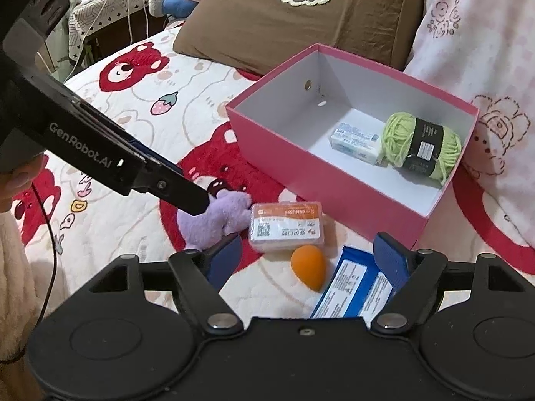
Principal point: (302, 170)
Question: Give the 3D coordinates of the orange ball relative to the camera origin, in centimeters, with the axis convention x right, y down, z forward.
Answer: (0.2, 9.9, 30.8)

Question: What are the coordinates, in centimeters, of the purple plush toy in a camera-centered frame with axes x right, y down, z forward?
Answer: (-9.9, 5.1, 34.7)

